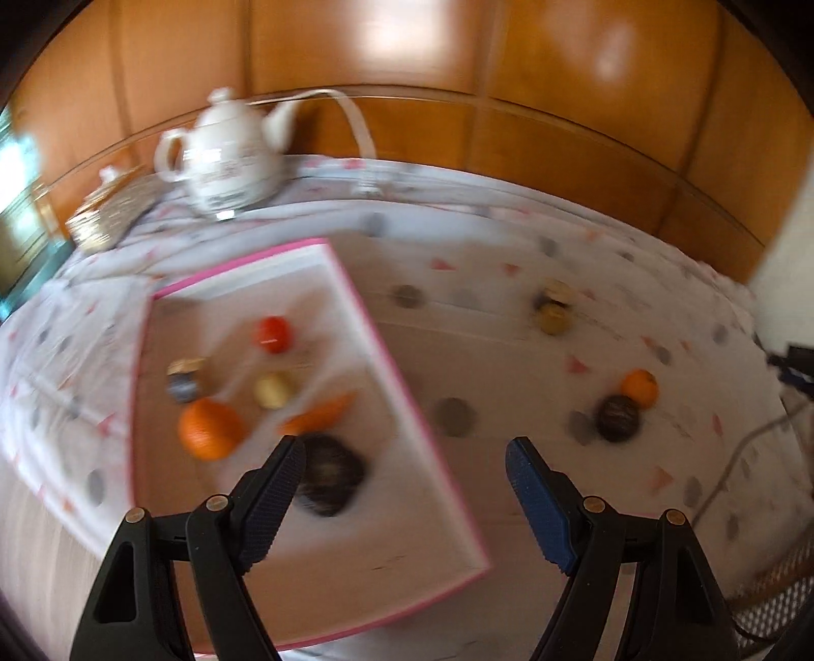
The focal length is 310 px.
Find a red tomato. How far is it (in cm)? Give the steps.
Position in the image: (273, 333)
Edges: (274, 316), (274, 354)
Apparent size = 354 - 316 = 38 px
Physical size ≈ 2.8 cm
Depth = focal length · physical size / apparent size = 310 · 2.8 / 38 = 22.8 cm
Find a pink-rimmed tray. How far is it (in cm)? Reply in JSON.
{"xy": [402, 392], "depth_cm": 18.7}
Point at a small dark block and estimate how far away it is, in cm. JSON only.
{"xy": [184, 382], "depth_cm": 17.6}
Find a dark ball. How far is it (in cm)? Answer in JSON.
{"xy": [617, 417], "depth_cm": 20.1}
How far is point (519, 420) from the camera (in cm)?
21.6
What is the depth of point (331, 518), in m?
0.163
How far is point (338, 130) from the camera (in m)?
0.408
